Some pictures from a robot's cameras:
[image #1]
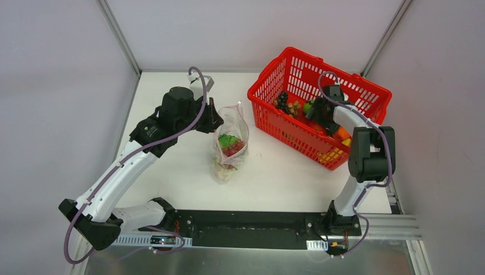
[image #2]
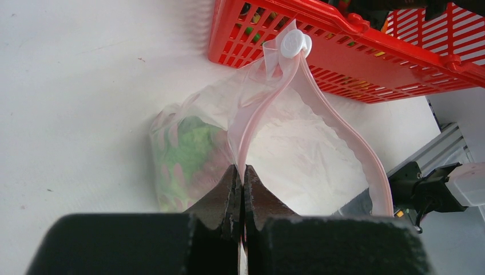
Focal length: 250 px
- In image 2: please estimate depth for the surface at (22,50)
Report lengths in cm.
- 36 cm
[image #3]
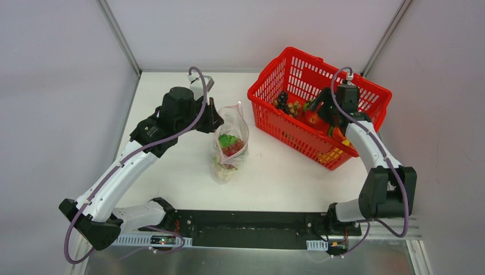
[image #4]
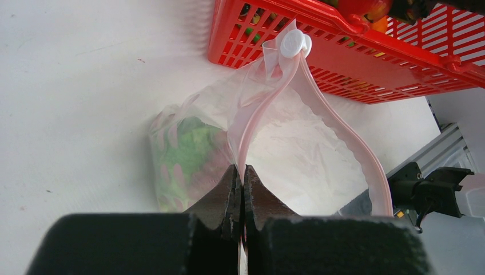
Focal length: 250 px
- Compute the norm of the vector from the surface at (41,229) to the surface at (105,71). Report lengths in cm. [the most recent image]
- 24 cm
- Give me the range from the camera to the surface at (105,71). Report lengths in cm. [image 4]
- 39 cm
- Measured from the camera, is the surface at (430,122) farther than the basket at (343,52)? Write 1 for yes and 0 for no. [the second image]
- 1
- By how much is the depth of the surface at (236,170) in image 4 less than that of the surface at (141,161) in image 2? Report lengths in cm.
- 26 cm
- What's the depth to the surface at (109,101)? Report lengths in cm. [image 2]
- 39 cm
